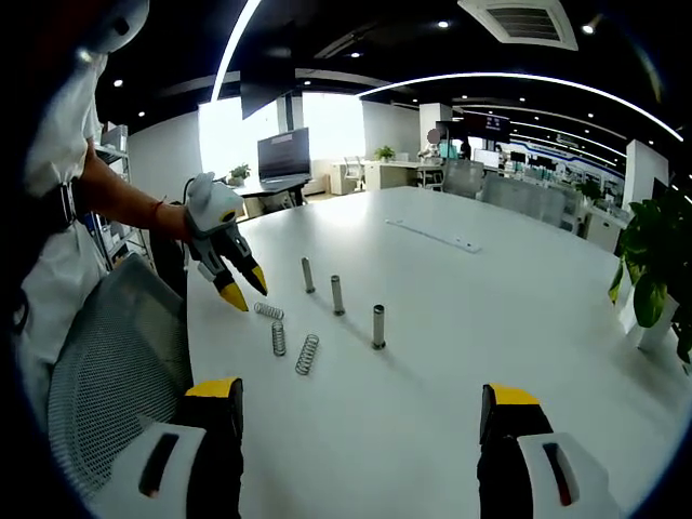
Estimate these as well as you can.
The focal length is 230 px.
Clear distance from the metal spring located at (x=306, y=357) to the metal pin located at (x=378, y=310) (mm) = 66
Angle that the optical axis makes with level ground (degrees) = 27
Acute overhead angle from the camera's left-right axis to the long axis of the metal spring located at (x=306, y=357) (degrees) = 77
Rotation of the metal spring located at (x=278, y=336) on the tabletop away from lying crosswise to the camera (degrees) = 72
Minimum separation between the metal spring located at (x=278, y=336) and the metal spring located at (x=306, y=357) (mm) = 22
